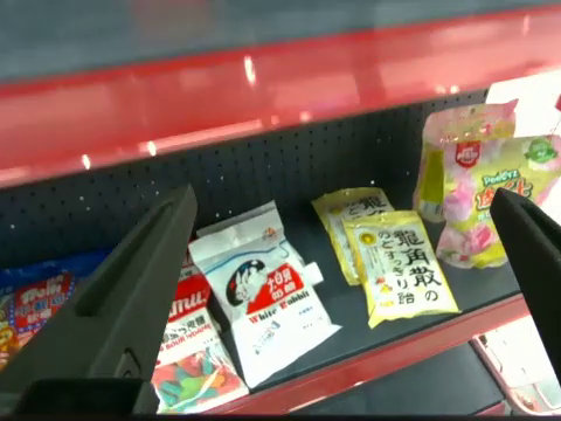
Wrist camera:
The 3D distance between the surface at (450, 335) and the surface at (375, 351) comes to 12.1 centimetres.
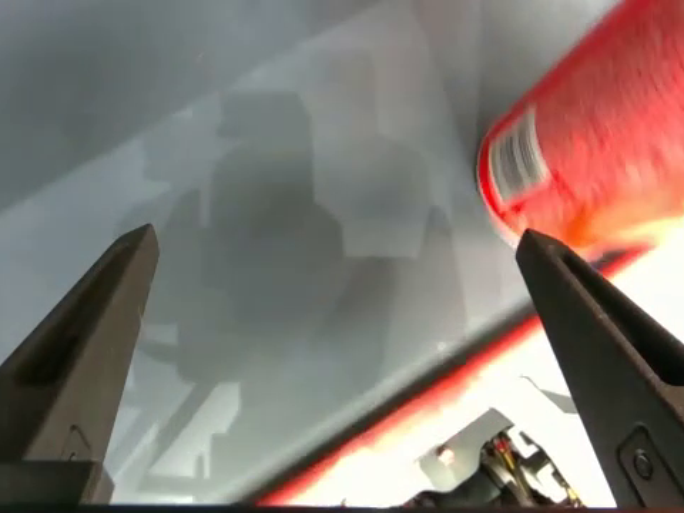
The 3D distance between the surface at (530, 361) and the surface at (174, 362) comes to 14.1 centimetres.
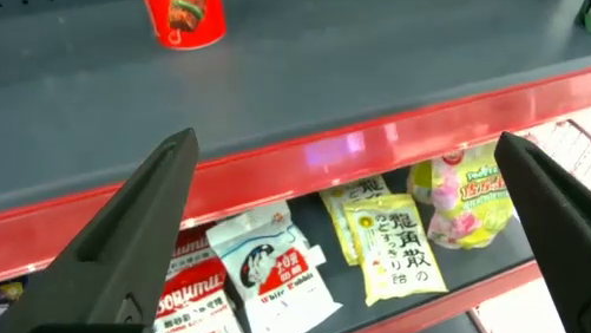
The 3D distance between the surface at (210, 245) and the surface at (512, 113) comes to 51.8 centimetres.
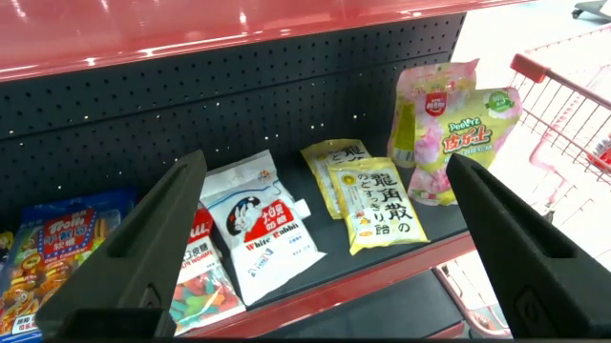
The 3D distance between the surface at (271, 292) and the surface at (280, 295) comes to 1.3 centimetres.
